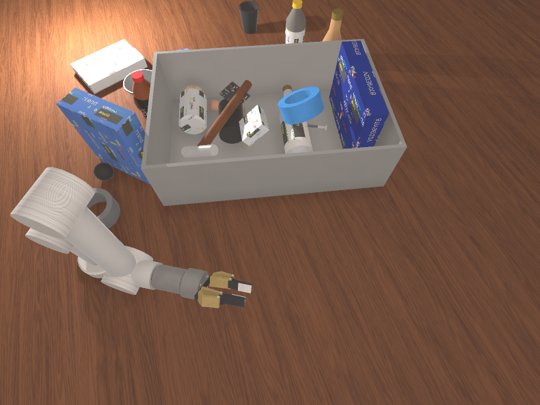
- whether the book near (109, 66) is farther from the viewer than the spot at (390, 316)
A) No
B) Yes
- B)
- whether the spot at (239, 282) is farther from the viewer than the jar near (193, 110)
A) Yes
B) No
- B)
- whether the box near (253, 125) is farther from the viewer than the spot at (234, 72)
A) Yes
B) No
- B)
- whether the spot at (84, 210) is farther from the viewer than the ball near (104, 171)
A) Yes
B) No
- B)
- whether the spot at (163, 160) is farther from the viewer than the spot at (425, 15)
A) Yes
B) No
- B)
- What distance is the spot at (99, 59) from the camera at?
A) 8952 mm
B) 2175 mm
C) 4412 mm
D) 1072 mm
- D)
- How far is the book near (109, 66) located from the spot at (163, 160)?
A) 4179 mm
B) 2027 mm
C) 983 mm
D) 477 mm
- D)
